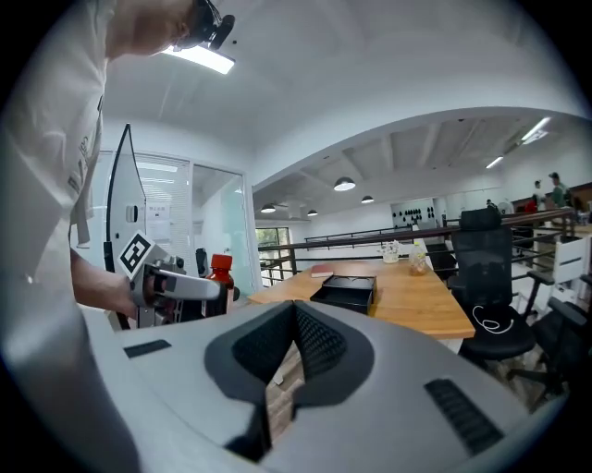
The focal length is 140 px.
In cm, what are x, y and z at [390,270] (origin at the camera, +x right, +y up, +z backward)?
(67.0, -26.5, -88.2)

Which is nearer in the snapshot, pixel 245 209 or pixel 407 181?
pixel 245 209

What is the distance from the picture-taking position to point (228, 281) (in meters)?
0.190

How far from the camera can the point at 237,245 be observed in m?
2.543

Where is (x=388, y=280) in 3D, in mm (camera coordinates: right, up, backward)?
(544, -281, -726)

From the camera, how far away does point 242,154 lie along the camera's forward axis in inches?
93.49

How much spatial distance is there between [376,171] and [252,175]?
17.664 ft

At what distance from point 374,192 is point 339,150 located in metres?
5.390

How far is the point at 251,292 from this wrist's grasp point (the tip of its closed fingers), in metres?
2.601

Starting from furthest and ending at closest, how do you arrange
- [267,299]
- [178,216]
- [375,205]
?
[375,205] → [178,216] → [267,299]

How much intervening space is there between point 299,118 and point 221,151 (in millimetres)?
1433

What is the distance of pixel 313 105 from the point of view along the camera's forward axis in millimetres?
1702

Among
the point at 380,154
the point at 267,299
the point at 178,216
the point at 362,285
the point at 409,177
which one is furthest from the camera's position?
the point at 409,177

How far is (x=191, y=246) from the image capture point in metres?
1.611

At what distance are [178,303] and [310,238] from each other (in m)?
8.031

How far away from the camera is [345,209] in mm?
6859

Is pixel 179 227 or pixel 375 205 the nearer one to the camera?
pixel 179 227

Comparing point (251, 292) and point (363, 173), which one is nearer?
point (251, 292)

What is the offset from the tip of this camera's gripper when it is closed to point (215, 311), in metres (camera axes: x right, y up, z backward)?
(-0.107, -0.055, -0.054)

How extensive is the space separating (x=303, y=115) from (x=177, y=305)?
2600 millimetres

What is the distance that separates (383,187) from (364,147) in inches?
107.50

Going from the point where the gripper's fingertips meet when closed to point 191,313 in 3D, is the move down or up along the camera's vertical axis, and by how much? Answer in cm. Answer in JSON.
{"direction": "down", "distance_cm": 6.3}

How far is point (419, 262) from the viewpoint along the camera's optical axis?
2.159 feet

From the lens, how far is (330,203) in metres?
7.111

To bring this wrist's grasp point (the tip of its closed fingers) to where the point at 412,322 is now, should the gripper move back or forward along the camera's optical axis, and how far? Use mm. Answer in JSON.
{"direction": "forward", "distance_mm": 232}

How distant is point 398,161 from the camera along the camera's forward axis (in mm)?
4454

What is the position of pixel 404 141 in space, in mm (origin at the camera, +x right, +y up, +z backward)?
(3380, 2920, -3294)
